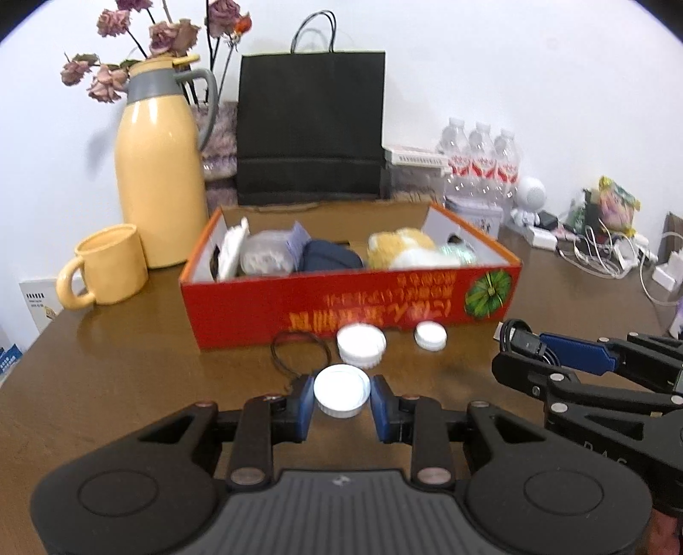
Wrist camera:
Give me the range from the camera to the spot at <547, 157>. In m, please. It's roughly 0.583 metres from the lens.
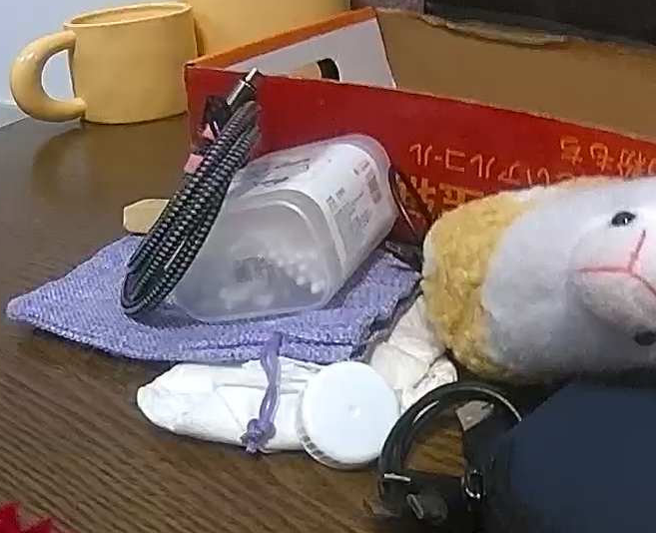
Give me the range from the camera to the spot at <484, 3>. In m, please. It's roughly 0.613 metres from the lens.
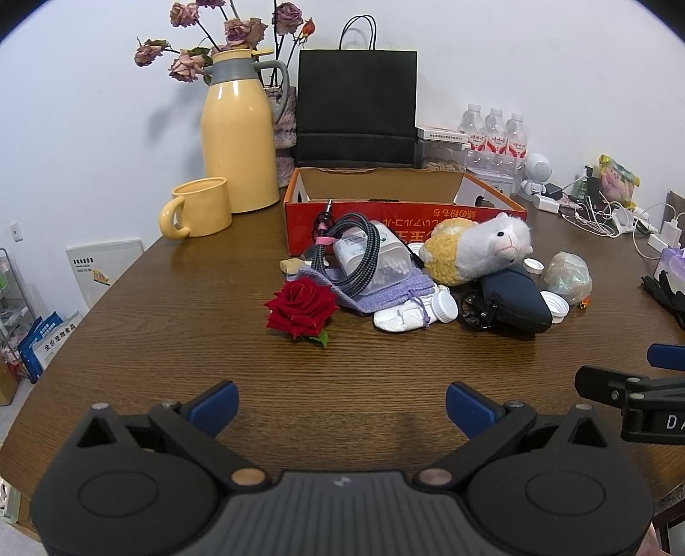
Give me the range from the camera to the spot at <122, 516>. In m, please. It's roughly 0.039 metres from the lens.
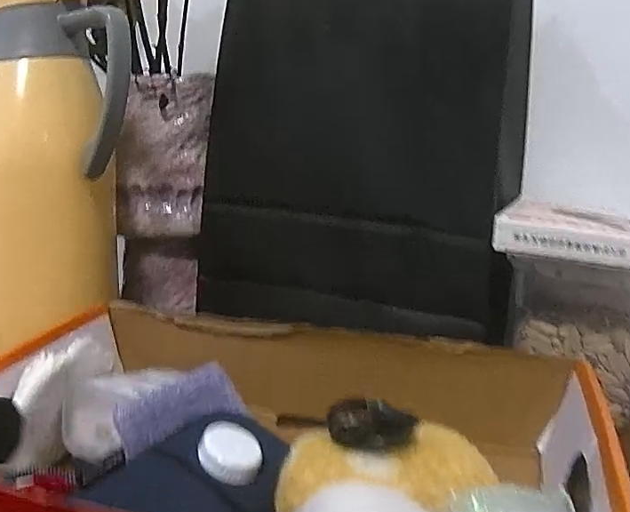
Give me the range from the camera to the spot at <298, 200>. In m, please. It's roughly 0.536 metres from the lens.
